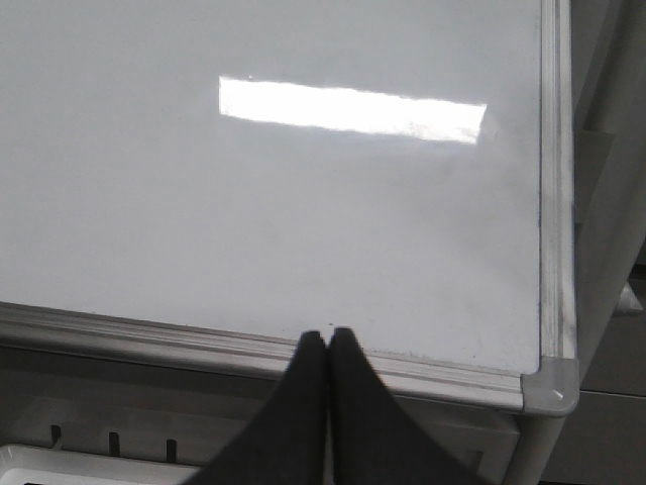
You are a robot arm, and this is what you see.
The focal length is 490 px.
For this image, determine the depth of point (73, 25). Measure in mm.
308 mm

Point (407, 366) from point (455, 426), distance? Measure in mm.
49 mm

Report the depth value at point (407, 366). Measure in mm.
263 mm

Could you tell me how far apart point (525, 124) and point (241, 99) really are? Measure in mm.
177 mm

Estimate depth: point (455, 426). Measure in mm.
277 mm

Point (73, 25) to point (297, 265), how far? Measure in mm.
204 mm

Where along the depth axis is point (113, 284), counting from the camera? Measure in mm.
269 mm

